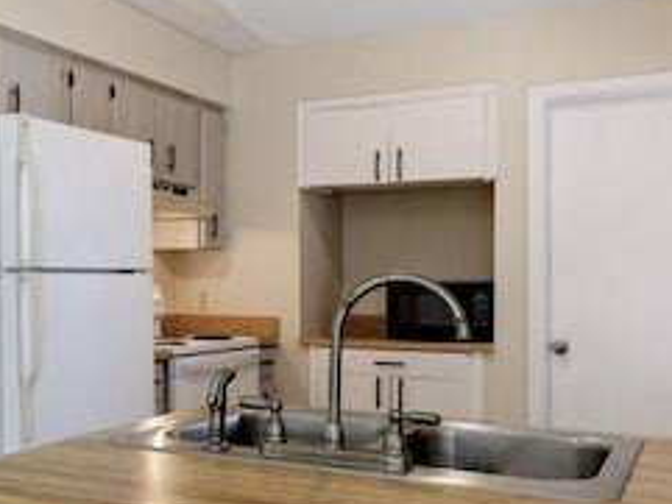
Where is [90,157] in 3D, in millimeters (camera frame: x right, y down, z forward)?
(-837, -321, 2835)

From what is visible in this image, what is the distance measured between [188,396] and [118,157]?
110 centimetres

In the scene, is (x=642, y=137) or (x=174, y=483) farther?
(x=642, y=137)

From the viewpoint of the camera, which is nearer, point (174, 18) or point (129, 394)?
point (129, 394)

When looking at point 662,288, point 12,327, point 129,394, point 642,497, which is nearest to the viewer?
point 642,497

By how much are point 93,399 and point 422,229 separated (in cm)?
229

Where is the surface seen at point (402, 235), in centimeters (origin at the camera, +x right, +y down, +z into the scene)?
(34, -9, 464)

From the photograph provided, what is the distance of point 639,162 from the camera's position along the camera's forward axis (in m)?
3.83

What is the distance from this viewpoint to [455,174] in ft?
13.3

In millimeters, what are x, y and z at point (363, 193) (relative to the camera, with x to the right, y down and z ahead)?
(132, -316, 4728)

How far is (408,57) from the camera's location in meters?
4.18

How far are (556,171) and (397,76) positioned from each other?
873 mm

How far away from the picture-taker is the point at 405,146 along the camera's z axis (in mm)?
4150

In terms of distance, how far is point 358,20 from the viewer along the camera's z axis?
4123 mm

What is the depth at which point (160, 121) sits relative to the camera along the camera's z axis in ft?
12.8

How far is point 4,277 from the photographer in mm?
2538

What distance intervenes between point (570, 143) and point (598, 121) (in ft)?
0.47

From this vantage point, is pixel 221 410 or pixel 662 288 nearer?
pixel 221 410

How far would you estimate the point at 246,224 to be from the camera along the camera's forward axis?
4.47 metres

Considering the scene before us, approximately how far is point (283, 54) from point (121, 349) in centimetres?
207

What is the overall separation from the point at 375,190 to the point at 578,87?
1188mm

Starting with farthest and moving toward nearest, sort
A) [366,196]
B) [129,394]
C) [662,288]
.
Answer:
[366,196]
[662,288]
[129,394]

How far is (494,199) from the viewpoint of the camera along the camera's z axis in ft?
13.5
